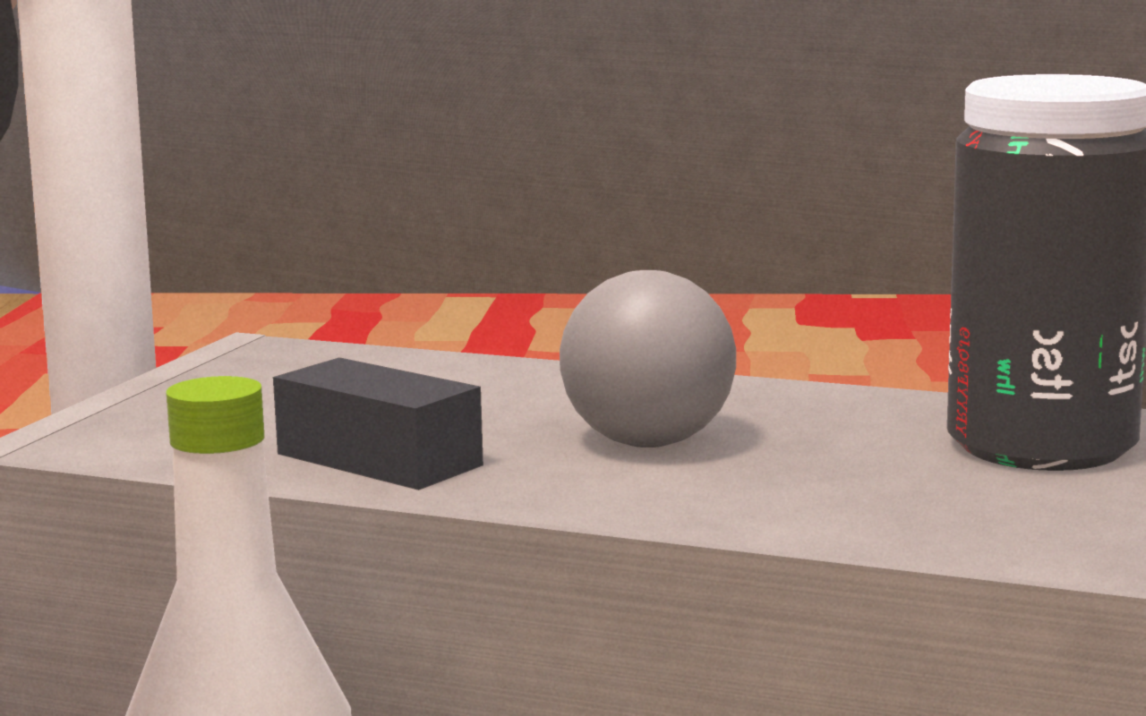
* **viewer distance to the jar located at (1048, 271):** 0.67 m
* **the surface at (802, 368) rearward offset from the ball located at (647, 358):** 1.08 m
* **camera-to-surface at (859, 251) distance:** 3.97 m
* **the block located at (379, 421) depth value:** 0.69 m
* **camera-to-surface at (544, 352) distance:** 1.85 m
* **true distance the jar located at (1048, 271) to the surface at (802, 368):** 1.11 m
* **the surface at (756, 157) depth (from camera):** 4.06 m
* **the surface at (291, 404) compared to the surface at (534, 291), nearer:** the surface at (291, 404)
